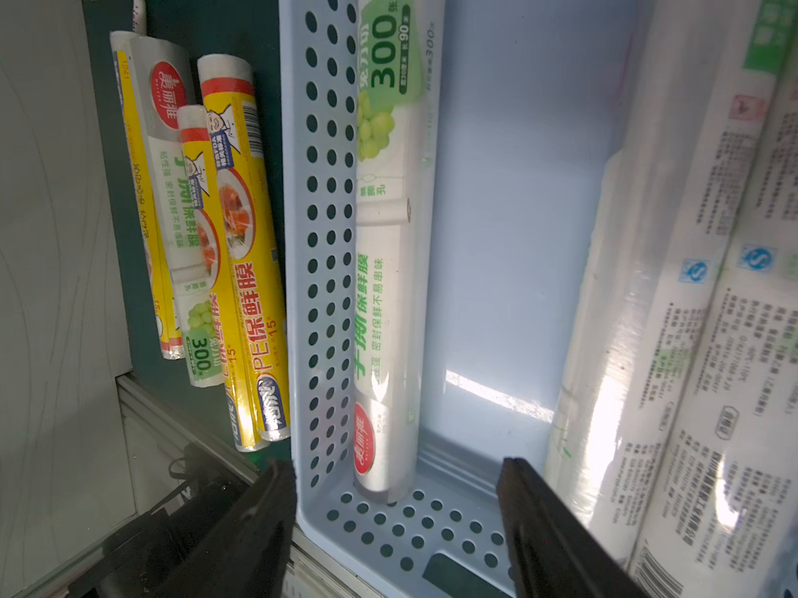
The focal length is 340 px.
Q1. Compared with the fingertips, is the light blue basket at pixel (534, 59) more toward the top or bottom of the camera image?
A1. top

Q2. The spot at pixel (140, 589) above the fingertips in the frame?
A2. no

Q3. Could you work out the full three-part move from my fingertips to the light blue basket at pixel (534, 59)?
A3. 74 mm right; 112 mm up; 157 mm forward

